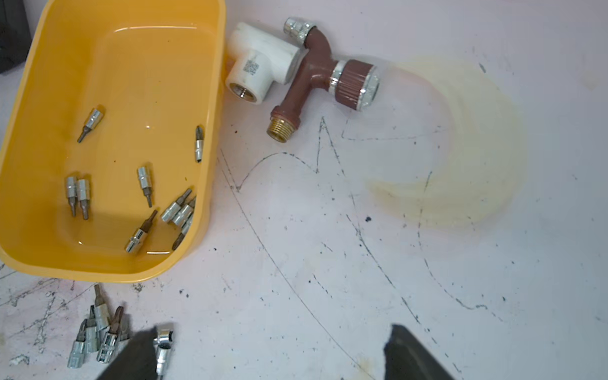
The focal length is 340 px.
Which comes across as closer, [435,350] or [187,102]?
[435,350]

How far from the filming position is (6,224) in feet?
0.755

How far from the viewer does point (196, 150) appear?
0.960ft

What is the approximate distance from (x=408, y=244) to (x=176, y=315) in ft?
0.651

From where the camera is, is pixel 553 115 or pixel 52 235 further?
pixel 553 115

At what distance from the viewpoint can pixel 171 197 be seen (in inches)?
11.44

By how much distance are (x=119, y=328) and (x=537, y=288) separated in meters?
0.330

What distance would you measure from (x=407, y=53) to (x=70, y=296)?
14.49 inches

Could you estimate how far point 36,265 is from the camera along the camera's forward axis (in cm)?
22.1

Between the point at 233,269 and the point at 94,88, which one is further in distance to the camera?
the point at 94,88

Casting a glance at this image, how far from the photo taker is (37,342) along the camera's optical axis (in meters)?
0.269

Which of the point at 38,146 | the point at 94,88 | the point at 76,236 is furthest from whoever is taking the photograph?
the point at 94,88

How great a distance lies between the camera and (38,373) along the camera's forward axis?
26.5 centimetres

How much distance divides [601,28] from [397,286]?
0.976ft

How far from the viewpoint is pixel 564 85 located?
32.2cm

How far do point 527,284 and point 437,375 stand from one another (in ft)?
0.830

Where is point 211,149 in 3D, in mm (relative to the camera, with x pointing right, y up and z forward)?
(-70, 29, 243)

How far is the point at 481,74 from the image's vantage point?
32.2 centimetres

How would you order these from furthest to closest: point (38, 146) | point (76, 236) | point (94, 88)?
point (94, 88)
point (76, 236)
point (38, 146)

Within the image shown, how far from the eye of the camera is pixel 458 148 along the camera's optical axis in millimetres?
308

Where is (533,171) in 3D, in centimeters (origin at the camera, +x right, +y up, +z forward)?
(19.1, 1.7, 30.6)

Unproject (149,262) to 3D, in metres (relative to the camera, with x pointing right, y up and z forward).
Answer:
(-0.130, -0.056, 0.275)

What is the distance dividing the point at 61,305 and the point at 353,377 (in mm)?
246
